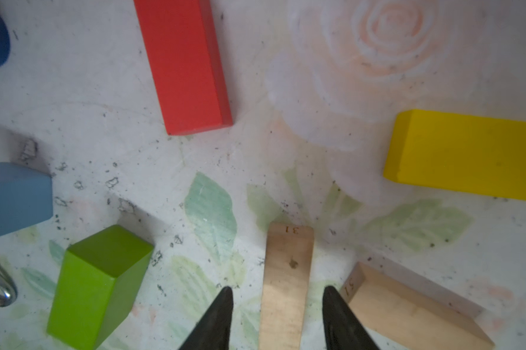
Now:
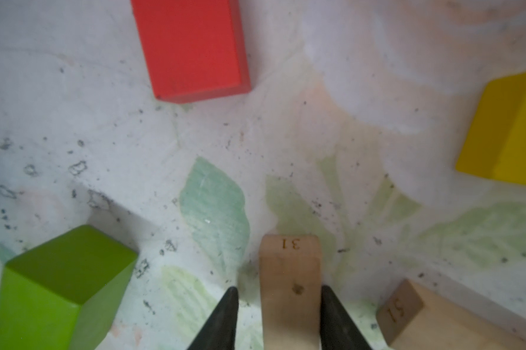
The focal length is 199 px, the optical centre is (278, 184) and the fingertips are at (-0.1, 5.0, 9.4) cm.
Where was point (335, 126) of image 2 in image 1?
[293, 147]
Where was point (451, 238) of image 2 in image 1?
[388, 228]
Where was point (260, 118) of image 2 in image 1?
[240, 143]
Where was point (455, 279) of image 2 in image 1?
[396, 262]
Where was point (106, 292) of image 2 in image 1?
[131, 272]
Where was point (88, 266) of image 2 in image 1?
[120, 253]
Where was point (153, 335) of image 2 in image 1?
[165, 314]
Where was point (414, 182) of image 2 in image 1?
[355, 186]
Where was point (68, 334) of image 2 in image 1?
[105, 300]
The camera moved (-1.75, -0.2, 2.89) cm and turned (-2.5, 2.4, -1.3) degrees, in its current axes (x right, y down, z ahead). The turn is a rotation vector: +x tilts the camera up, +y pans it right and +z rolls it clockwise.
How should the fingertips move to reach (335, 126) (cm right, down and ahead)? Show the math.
In image 1: (293, 147)
Lens distortion: small
Corrected for the turn = (293, 147) rotated by (2.5, -2.4, 1.3) degrees = (286, 138)
Shift in x = 286 − 335 = -49 px
Pixels from centre = 286 − 278 = 8 px
Depth = (focal length × move right − pixels from centre × move ahead) ÷ shift = (199 × (-1.75) − 8 × 2.89) ÷ (-49) = (-348.25 − 23.12) ÷ (-49) = -371.37 ÷ (-49) = 7.6 cm
Right of the camera = (x − centre x) × depth ÷ focal length = (335 − 278) × 7.6 ÷ 199 = 2.2 cm
Down from the camera = (y − centre y) × depth ÷ focal length = (126 − 184) × 7.6 ÷ 199 = -2.2 cm
From the fingertips = (right, down, depth) − fingertips = (2.2, -2.2, 7.6) − (-0.1, 5.0, 9.4) = (2.3, -7.2, -1.8) cm
If I closed now, would that point be between the fingertips? no
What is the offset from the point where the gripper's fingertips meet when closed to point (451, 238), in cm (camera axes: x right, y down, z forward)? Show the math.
In image 1: (388, 228)
Lens distortion: small
Corrected for the turn = (388, 228) rotated by (2.5, -2.4, 1.3) degrees = (376, 220)
Shift in x = 376 − 451 = -75 px
Pixels from centre = 376 − 278 = 98 px
Depth = (focal length × move right − pixels from centre × move ahead) ÷ shift = (199 × (-1.75) − 98 × 2.89) ÷ (-75) = (-348.25 − 283.22) ÷ (-75) = -631.47 ÷ (-75) = 8.4 cm
Right of the camera ≈ 7.3 cm
Down from the camera ≈ 2.1 cm
From the fingertips = (right, down, depth) − fingertips = (7.3, 2.1, 8.4) − (-0.1, 5.0, 9.4) = (7.4, -2.9, -1.0) cm
If I closed now, would that point be between the fingertips? no
